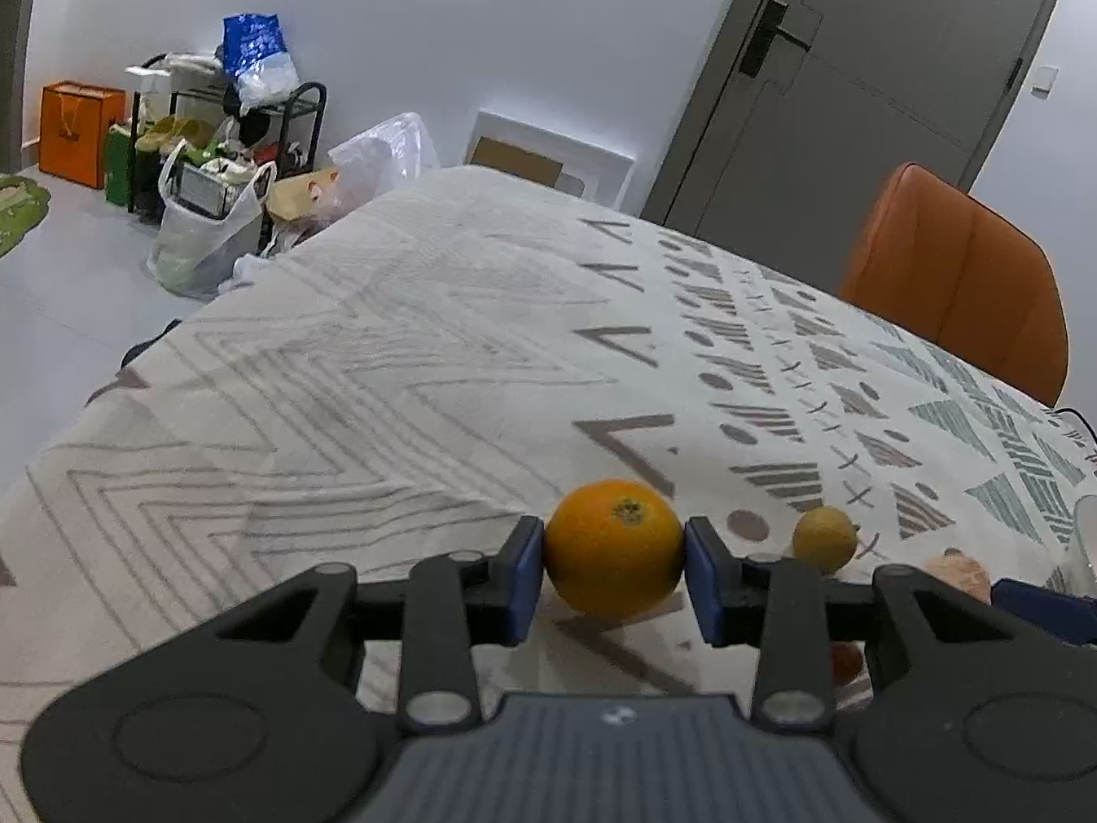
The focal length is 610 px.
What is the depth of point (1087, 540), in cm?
28.2
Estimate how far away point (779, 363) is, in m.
0.359
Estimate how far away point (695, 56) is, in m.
1.447
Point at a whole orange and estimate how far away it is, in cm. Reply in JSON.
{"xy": [612, 535], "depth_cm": 12.8}
